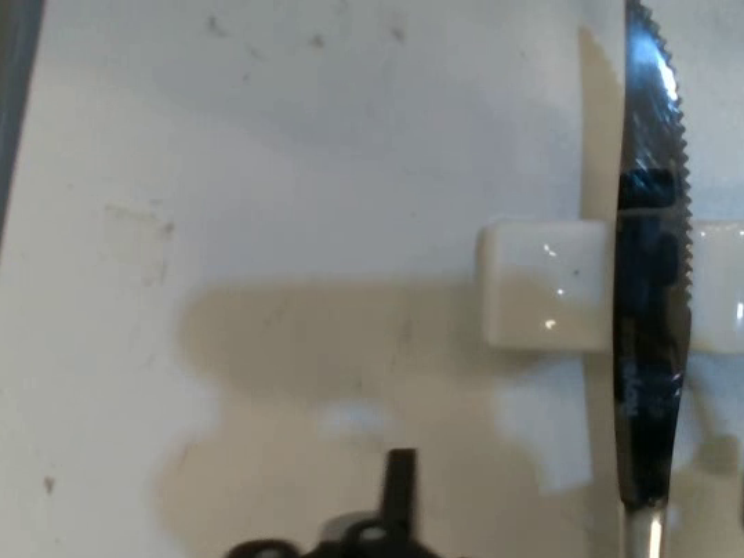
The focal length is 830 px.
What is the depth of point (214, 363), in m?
0.225
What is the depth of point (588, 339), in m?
0.200
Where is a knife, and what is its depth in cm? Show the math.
Location: (653, 247)
Endpoints: (613, 305), (689, 306)
Span in the image = √((689 − 613)² + (306 − 305)²) = 76 px
Real span ≈ 1.7 cm
Depth = focal length × real span ÷ span in the image = 830 × 1.7 ÷ 76 = 18.6 cm
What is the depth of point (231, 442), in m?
0.226
